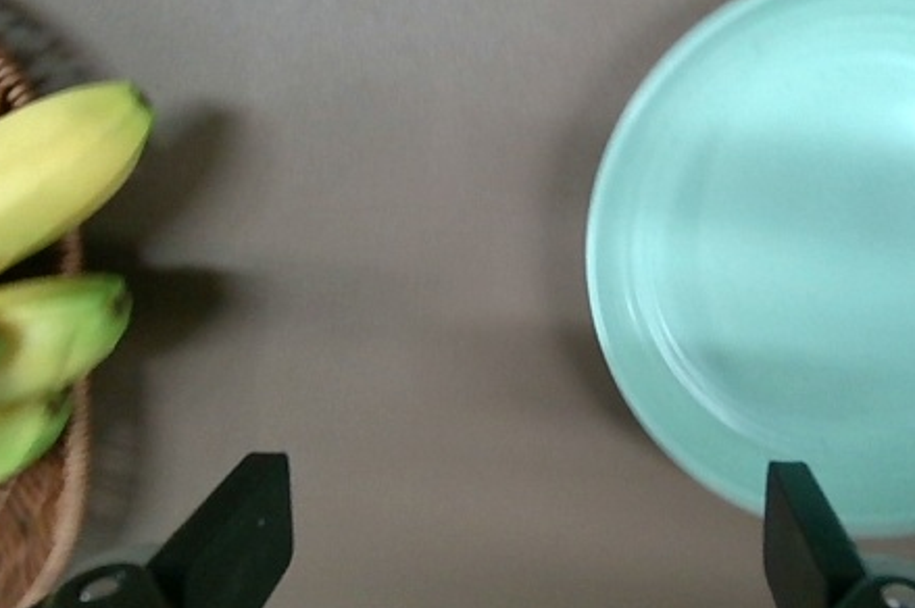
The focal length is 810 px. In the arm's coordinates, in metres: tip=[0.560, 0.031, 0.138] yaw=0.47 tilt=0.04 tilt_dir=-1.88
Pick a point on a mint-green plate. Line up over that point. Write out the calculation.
Mint-green plate: at (886, 223)
Spot straight below the gripper: (563, 320)
Gap right in the image: about 0.120 m
Gap up in the image: about 0.035 m
Image right, in the arm's axes = (cos(yaw), sin(yaw)) = (cos(0.47), sin(0.47)) = (0.892, 0.453)
Image up, in the arm's axes = (-sin(yaw), cos(yaw)) = (-0.453, 0.892)
Move = gap right * image right + gap up * image up = 0.120 * (0.892, 0.453) + 0.035 * (-0.453, 0.892) = (0.091, 0.086) m
Target = tip + move = (0.560, 0.031) + (0.091, 0.086) = (0.651, 0.117) m
Length of the move = sqrt(0.091^2 + 0.086^2) = 0.125 m
Lined up to begin with (within 0.02 m)? 0.125 >= 0.02, so no
